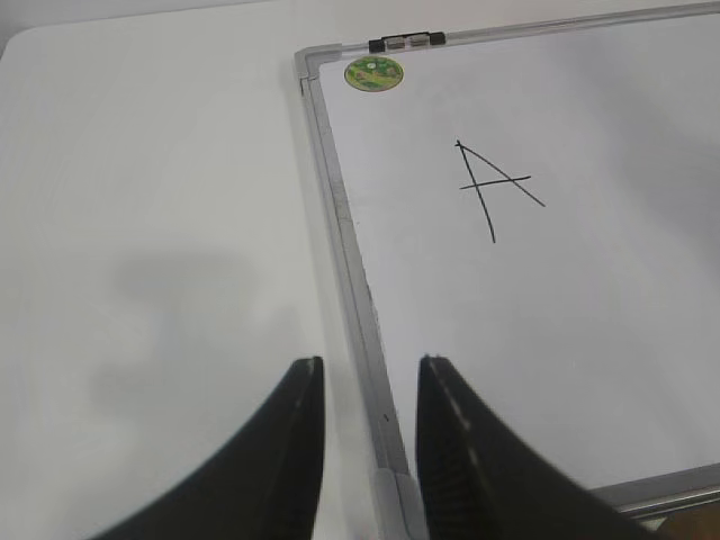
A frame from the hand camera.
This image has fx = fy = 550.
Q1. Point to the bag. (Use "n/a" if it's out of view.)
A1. n/a

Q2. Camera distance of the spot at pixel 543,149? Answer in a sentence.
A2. Its depth is about 47 centimeters.

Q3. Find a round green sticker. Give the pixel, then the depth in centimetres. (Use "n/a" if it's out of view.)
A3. 372,73, 54 centimeters

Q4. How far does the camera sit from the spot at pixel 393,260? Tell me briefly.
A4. 40 centimeters.

